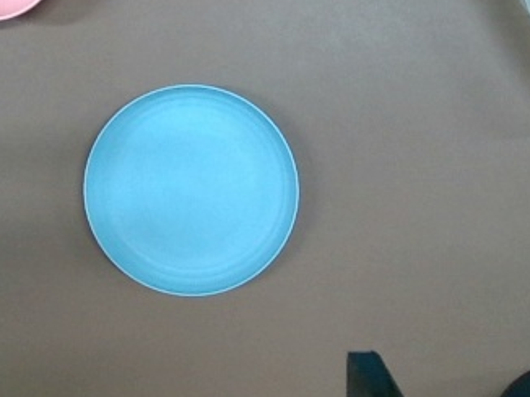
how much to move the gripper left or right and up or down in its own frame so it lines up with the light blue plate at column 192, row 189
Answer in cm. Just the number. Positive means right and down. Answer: (0.3, 4.4)
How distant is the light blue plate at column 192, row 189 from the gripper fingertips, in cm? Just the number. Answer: 43.2
